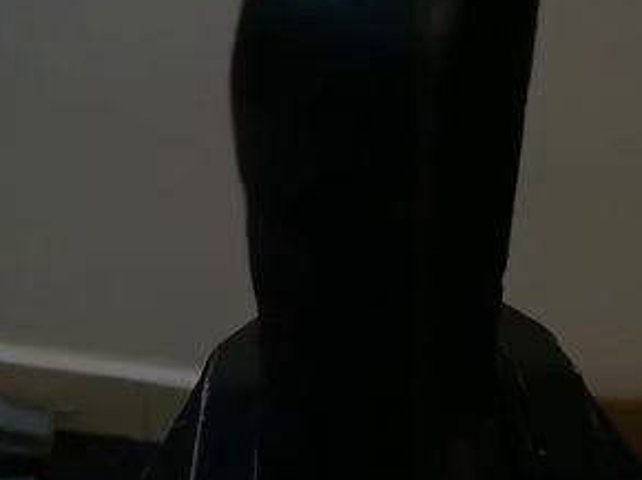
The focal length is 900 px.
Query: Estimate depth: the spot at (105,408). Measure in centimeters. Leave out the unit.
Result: 77.5
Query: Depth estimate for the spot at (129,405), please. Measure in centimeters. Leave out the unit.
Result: 77.3
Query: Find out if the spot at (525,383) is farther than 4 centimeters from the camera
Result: Yes
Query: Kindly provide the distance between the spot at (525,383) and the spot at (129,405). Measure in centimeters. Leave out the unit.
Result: 72.8
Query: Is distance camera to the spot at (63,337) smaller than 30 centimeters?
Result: No
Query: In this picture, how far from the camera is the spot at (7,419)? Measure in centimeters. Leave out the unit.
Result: 76.0
